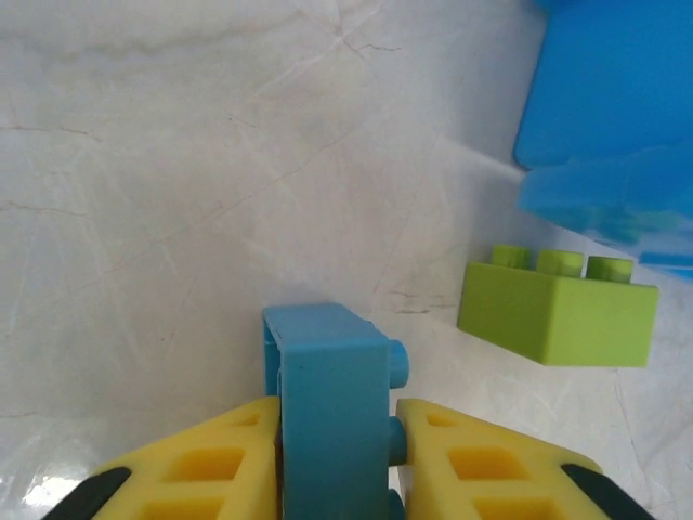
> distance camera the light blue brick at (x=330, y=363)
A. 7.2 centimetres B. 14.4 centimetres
A.
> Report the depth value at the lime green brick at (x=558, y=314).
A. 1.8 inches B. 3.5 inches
B.
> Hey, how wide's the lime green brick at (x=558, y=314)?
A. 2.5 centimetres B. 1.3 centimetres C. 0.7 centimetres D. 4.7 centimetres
A.
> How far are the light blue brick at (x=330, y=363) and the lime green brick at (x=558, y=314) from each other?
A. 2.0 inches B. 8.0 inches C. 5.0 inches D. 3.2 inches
A.
